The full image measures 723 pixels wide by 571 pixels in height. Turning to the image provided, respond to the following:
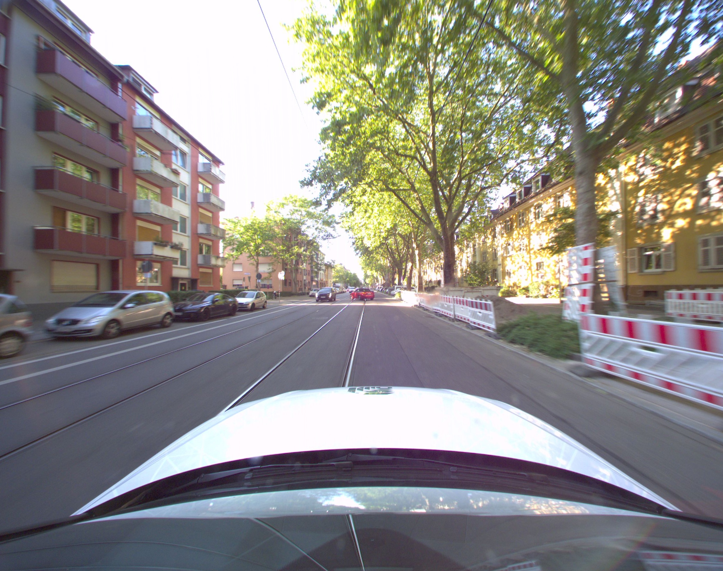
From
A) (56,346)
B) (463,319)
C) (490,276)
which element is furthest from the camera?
(490,276)

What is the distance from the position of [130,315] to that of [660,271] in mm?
26695

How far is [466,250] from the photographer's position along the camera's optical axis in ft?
160

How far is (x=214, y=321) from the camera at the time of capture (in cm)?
1332

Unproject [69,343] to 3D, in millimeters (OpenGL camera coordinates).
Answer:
(-8796, -1743, -8013)

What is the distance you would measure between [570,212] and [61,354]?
26.1m

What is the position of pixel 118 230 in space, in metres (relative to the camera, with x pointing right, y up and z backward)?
(-15.24, 3.26, -16.63)

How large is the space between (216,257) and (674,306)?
2963 centimetres

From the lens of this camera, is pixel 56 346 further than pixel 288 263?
No

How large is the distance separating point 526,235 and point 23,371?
34.9 metres

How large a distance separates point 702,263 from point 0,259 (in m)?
33.3

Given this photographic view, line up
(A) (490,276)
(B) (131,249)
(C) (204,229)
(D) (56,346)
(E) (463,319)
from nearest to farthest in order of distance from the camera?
(D) (56,346) < (E) (463,319) < (B) (131,249) < (C) (204,229) < (A) (490,276)

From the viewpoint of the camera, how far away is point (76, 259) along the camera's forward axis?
14691mm

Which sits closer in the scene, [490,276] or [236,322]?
[236,322]

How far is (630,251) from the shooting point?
17.7 m

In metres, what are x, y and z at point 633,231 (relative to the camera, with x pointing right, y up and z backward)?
(17.35, 3.34, -17.58)

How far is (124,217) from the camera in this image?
16.5 m

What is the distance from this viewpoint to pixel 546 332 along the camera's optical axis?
21.5 ft

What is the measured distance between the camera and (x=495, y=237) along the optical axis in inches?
1511

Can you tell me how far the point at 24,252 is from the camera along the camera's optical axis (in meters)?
12.4

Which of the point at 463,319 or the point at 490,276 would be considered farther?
the point at 490,276

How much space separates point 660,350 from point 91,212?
23501mm

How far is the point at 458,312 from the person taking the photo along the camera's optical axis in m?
11.9
